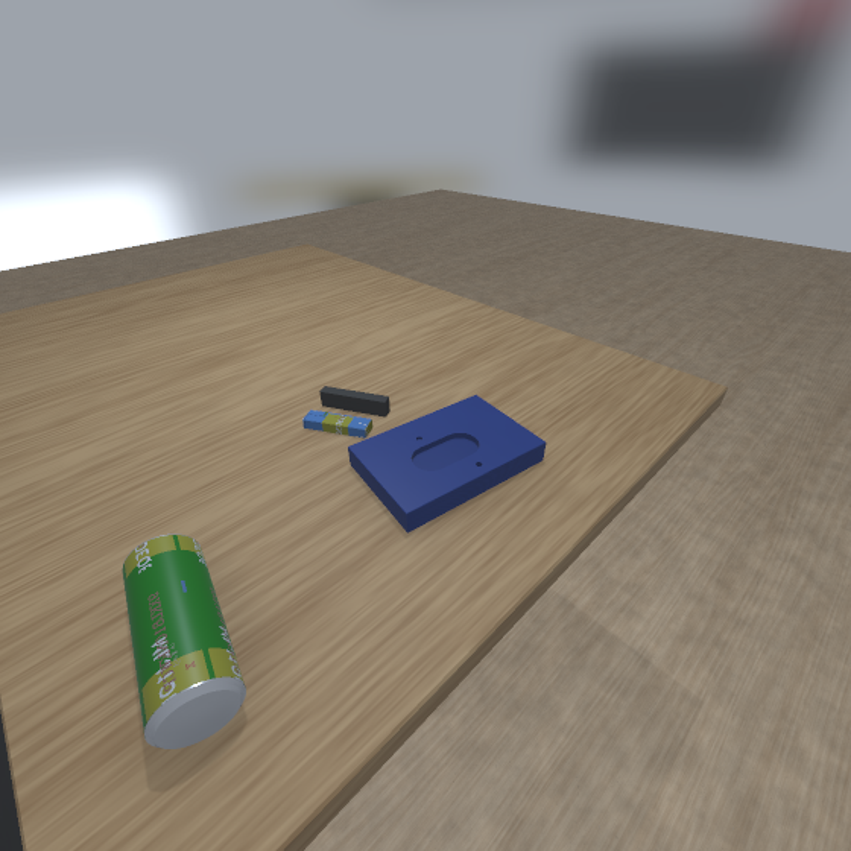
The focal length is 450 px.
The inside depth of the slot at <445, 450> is 0.007 meters.
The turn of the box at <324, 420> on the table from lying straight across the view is 16°.
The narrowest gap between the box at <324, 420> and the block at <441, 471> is 0.029 meters.
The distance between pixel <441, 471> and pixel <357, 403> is 0.167 meters.
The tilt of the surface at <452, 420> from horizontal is 0°.
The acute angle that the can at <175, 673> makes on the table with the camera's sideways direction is 57°.
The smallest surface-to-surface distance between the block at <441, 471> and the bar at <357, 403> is 0.053 meters.
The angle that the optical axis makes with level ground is 36°.
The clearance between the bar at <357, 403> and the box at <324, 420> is 0.025 meters.
